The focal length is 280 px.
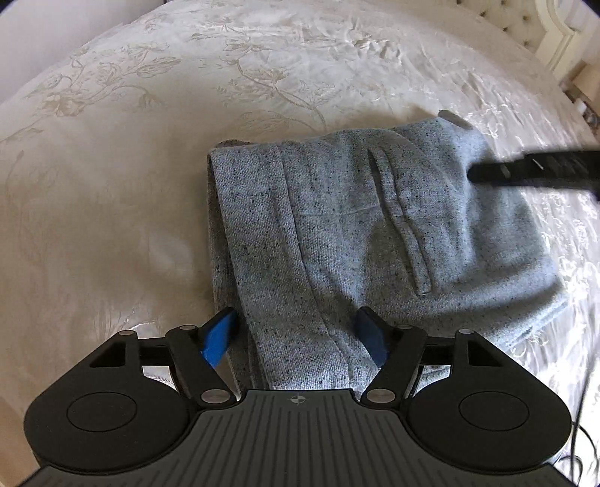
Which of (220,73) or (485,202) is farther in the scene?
(220,73)

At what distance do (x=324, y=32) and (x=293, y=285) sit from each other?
1.591 ft

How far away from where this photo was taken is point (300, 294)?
133mm

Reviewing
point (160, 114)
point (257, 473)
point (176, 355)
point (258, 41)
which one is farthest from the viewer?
point (258, 41)

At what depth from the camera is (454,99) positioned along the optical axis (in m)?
0.331

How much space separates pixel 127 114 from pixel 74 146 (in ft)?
0.209

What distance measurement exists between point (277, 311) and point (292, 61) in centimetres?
32.7

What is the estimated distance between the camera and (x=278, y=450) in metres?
0.044

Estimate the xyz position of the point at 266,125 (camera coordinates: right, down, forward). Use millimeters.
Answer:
(-33, -116, 231)

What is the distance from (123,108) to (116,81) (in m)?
0.075

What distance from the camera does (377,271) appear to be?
149 millimetres

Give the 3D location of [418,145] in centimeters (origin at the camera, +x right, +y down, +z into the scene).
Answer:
(8.9, -8.3, 18.8)

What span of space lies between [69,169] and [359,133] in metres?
0.249

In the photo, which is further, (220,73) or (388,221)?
(220,73)

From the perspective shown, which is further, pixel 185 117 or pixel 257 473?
pixel 185 117

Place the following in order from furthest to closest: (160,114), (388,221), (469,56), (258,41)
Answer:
(469,56), (258,41), (160,114), (388,221)

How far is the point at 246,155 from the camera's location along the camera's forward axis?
15.2 centimetres

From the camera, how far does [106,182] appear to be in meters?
0.180

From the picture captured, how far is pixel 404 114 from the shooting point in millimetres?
278

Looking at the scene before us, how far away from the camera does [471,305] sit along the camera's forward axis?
0.146m

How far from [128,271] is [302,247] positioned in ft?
0.376

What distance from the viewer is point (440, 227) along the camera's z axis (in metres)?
0.162

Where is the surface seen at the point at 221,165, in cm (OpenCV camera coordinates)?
(-4.6, -5.0, 14.7)
